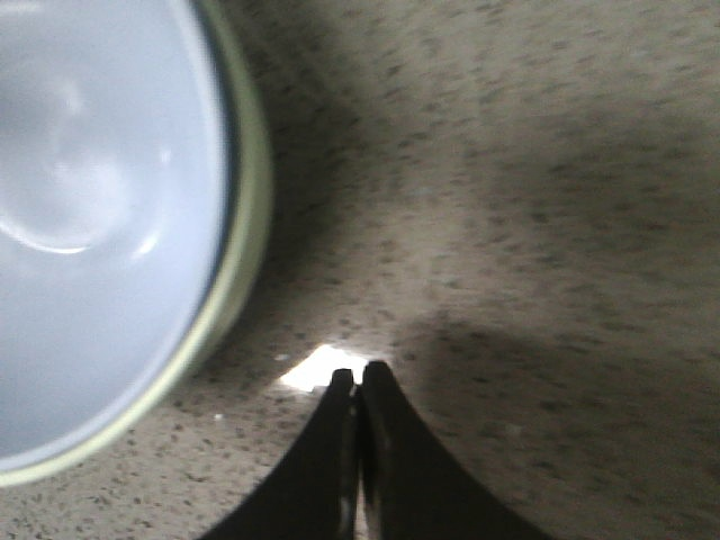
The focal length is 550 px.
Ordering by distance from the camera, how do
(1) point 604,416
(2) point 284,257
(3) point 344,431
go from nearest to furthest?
(3) point 344,431 < (1) point 604,416 < (2) point 284,257

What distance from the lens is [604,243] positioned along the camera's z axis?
5.88 inches

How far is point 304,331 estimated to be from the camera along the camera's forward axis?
16.6 cm

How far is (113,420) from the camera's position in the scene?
11.4cm

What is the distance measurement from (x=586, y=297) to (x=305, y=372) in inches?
3.23

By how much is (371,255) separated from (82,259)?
0.088 metres

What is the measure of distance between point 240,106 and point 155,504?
129mm

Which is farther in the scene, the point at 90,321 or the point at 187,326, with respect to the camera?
the point at 90,321

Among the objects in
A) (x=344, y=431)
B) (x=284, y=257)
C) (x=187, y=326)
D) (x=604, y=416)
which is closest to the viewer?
(x=344, y=431)

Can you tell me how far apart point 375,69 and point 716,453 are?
13.8 cm

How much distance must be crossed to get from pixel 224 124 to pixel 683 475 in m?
0.140

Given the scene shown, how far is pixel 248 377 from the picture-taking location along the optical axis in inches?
6.64

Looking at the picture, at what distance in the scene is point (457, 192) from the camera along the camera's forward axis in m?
0.159

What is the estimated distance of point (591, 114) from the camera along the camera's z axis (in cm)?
15.2

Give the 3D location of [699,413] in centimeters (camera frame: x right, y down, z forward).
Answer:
(8.7, 4.0, 14.2)

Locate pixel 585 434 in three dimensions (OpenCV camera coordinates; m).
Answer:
(0.061, 0.047, 0.148)

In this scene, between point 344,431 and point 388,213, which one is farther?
point 388,213

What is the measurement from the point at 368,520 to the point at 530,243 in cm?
8.8

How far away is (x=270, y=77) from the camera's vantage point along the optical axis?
17.3cm

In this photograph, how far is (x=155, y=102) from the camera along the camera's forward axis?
0.154m

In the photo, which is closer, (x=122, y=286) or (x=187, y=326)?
(x=187, y=326)

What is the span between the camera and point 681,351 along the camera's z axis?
0.144 m

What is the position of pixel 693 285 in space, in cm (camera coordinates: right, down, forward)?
(8.7, 0.7, 14.4)
